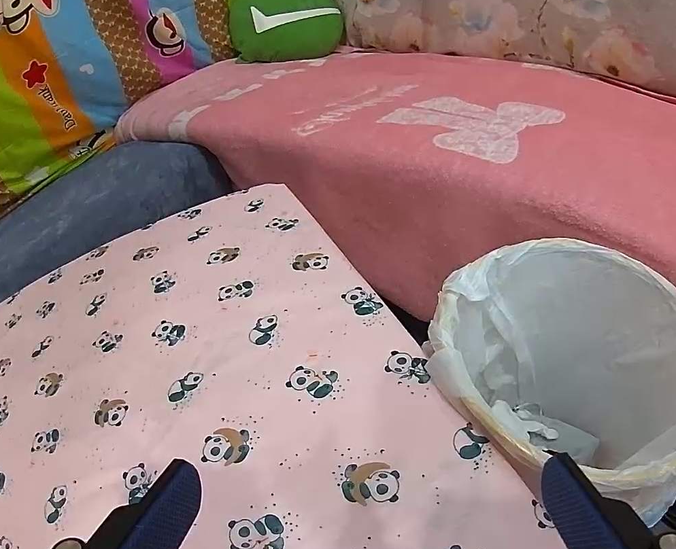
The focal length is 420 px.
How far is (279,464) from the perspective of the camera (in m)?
0.239

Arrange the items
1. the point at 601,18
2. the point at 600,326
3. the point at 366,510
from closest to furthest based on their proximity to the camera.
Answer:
the point at 366,510 < the point at 600,326 < the point at 601,18

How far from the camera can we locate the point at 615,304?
0.346 m

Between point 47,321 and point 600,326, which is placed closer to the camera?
point 600,326

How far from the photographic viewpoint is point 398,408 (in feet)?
0.850

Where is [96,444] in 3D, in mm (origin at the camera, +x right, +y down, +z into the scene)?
(-190, 122, 265)

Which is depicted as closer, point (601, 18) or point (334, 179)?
point (334, 179)

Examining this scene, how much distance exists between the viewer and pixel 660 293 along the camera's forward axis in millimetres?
297

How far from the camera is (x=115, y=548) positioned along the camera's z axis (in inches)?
2.50

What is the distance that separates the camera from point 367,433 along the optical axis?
24.8 centimetres

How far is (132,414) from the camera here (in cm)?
28.3

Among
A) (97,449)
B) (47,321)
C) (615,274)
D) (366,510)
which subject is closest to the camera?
(366,510)

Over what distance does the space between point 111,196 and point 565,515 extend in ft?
2.689

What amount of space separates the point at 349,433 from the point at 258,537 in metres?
0.088

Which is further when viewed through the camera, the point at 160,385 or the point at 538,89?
the point at 538,89

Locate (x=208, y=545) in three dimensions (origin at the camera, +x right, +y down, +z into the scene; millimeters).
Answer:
(-81, 155, 200)

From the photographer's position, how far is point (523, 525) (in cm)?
18.2

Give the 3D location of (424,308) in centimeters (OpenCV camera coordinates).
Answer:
(11.5, 4.4, 55.1)

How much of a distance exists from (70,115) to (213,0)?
53.6 centimetres

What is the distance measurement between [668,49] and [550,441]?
0.861m

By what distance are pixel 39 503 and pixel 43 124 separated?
909 mm

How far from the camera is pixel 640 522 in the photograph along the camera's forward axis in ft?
0.198

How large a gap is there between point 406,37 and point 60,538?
128.6 centimetres
